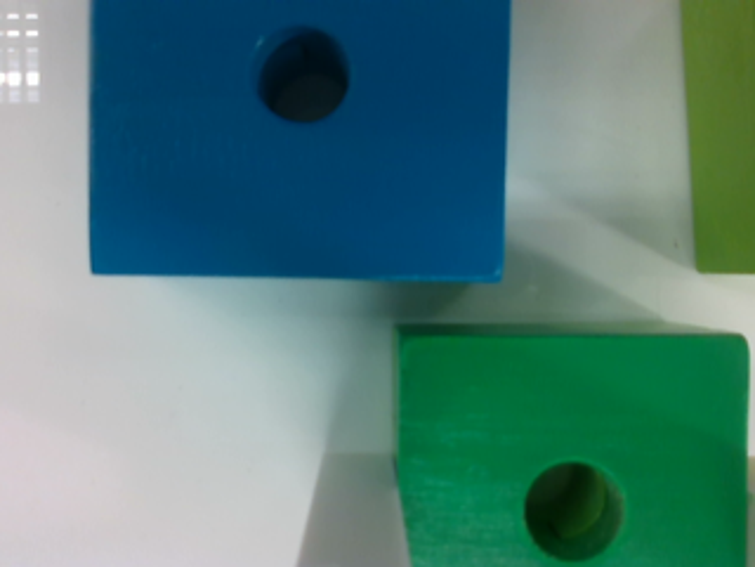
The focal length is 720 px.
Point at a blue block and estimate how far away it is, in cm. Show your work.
Location: (227, 171)
Edge pixels: (93, 140), (503, 140)
Apparent size = 503 - 93 = 410 px
True size: about 6.8 cm
Depth = focal length * true size / apparent size = 720 * 6.8 / 410 = 11.9 cm
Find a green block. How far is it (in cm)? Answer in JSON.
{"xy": [555, 445], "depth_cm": 12.3}
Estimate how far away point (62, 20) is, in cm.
14.7
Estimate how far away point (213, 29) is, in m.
0.120
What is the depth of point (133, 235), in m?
0.120
